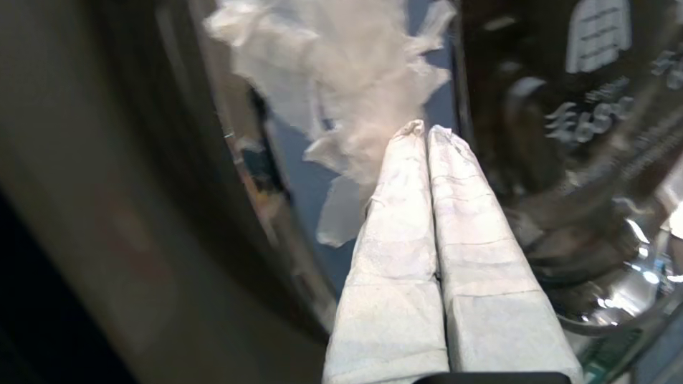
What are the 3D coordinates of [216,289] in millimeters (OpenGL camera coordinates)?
(-59, -46, -236)

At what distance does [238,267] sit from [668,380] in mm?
522

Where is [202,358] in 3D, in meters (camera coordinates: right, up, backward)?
(-0.068, -0.082, -0.243)

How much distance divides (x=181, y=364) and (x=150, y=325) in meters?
0.028

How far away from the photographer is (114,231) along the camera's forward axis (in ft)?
0.679

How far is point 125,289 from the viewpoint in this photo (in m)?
0.218

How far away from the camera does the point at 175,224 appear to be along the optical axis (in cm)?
21.8

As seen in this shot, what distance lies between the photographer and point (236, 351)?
250 millimetres

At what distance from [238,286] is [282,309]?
0.098 feet

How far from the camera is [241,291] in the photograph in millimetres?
243

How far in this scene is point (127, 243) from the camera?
21.1 cm

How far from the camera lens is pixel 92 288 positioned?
0.702 ft

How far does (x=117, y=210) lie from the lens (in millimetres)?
203

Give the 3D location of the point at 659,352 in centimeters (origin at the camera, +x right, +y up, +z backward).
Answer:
(32.6, -16.6, -46.1)

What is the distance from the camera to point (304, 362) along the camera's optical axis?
10.83 inches

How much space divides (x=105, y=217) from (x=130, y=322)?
5.4cm

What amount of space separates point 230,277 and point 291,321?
4.6 cm
